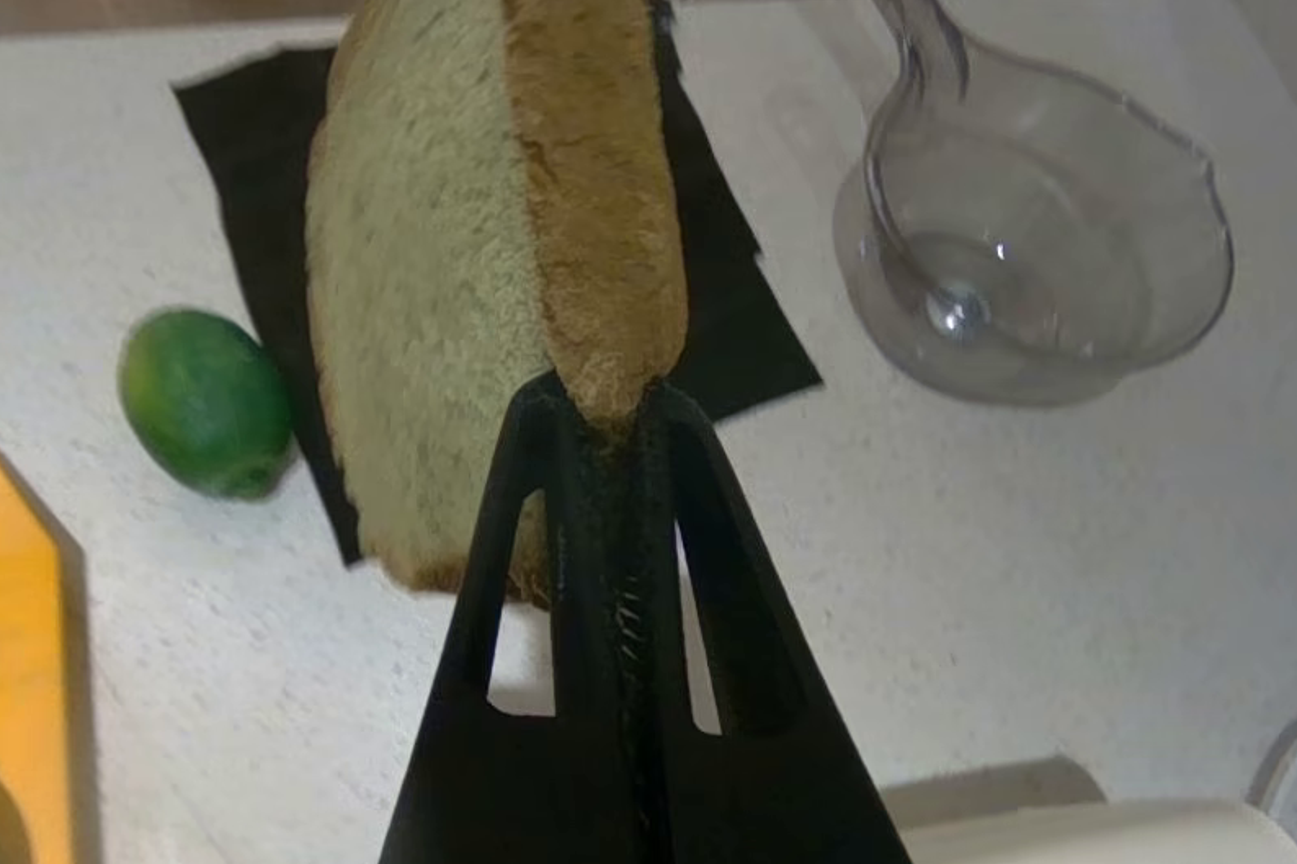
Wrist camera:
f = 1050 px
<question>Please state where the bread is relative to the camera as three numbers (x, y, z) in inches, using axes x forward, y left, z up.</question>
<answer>(4.5, 0.0, 1.1)</answer>
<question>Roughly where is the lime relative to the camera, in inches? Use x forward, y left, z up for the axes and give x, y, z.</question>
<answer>(16.8, 4.6, 1.0)</answer>
